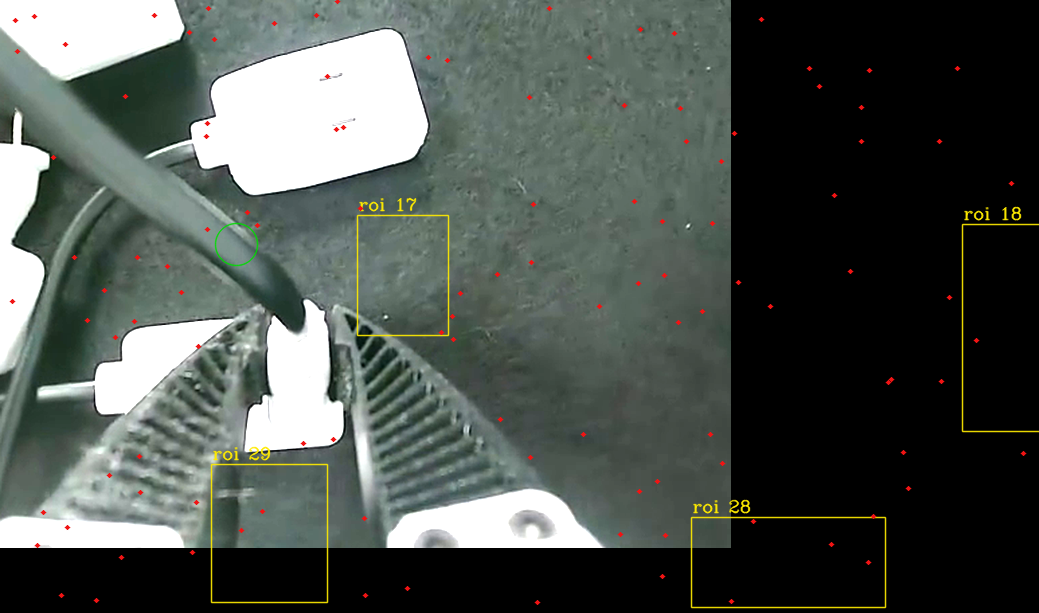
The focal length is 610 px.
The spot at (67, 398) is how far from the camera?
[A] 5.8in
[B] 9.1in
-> [A]
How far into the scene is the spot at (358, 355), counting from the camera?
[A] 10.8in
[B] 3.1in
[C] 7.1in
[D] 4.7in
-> [D]
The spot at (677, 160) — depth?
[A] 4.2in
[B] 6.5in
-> [B]
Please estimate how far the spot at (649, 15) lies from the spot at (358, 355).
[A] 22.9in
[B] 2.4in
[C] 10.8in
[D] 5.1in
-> [D]
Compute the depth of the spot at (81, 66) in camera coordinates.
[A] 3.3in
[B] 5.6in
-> [B]
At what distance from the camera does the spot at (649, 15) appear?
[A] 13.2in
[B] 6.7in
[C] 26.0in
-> [B]
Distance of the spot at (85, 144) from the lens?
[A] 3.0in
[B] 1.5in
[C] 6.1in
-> [A]
